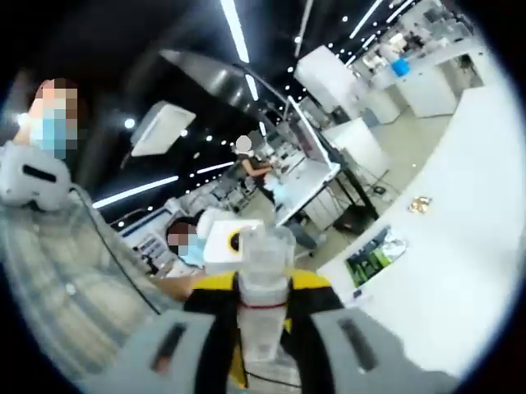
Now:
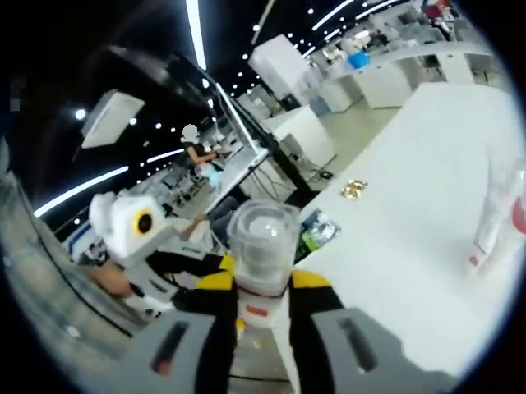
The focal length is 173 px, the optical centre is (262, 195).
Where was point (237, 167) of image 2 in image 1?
[308, 182]
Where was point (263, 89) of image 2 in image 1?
[311, 102]
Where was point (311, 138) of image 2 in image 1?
[366, 152]
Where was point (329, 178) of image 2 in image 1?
[382, 193]
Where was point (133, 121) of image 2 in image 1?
[184, 133]
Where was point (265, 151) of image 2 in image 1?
[338, 166]
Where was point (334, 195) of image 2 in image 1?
[402, 211]
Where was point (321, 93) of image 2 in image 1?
[369, 105]
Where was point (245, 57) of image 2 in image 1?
[290, 69]
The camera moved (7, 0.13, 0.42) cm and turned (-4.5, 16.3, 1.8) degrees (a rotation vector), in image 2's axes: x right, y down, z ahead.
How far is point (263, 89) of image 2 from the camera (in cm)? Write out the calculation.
Same point in image 1: (311, 102)
Lens distortion: too large to triangulate
Depth by eye ≈ 447.6 cm
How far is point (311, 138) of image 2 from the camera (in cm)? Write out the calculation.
Same point in image 1: (366, 152)
Lens distortion: too large to triangulate
Depth by eye ≈ 182.1 cm
